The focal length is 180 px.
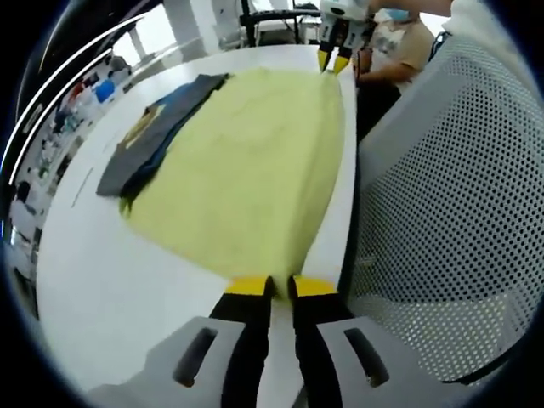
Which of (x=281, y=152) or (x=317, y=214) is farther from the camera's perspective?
(x=281, y=152)

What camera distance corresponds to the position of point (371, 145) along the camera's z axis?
0.174 meters

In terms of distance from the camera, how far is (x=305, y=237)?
13.3cm

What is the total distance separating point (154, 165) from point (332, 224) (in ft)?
0.730

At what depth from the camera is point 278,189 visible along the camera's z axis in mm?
155

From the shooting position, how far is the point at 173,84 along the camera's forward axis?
39.3 centimetres

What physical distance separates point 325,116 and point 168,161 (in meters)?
0.207

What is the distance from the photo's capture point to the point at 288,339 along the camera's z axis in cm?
9.9

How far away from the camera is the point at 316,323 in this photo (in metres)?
0.062

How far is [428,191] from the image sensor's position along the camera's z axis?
3.93 inches

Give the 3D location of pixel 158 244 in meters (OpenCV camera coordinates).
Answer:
(-0.119, 0.043, 0.145)

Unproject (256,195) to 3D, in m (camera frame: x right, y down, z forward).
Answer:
(-0.020, -0.004, 0.155)

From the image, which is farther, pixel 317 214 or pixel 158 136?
pixel 158 136

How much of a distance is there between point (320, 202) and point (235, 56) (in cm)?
57.1

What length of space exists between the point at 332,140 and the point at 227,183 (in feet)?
0.384

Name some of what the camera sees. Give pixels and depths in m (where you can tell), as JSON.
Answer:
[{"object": "white table", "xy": [102, 289]}, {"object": "dark blue folded garment", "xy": [157, 127], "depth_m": 0.249}, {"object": "yellow garment", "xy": [246, 161], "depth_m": 0.177}]

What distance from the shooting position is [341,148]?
0.175 meters
